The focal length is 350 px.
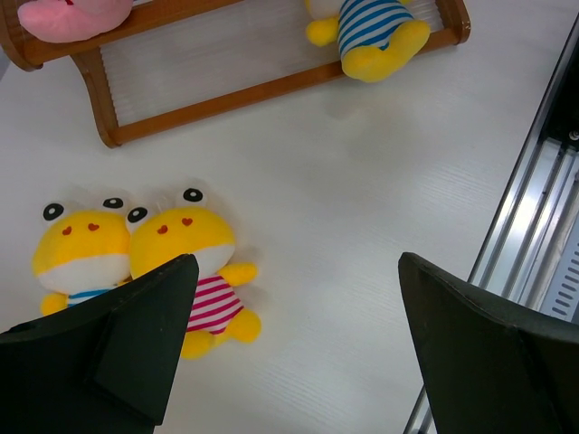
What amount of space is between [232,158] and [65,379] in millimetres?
423

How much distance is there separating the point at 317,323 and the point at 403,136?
26.9 cm

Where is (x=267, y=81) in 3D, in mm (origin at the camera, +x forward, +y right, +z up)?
(479, -36, 185)

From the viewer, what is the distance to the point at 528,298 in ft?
1.441

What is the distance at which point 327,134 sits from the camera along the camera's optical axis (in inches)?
18.51

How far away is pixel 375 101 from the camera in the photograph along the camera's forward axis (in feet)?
1.546

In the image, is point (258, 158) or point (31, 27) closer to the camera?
point (31, 27)

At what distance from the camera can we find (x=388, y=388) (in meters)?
0.438

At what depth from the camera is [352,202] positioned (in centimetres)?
46.0

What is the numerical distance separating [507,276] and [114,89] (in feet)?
1.902

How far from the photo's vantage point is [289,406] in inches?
17.40

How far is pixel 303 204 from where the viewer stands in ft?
1.520

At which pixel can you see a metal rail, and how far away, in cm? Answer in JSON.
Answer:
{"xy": [543, 181], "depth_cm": 45.2}

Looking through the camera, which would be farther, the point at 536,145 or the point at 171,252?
the point at 536,145

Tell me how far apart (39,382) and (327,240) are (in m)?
0.406

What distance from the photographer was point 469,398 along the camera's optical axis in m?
0.088

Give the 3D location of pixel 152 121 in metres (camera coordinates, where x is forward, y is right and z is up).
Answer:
(0.460, -0.185, 0.126)

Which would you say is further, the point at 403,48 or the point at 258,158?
the point at 258,158
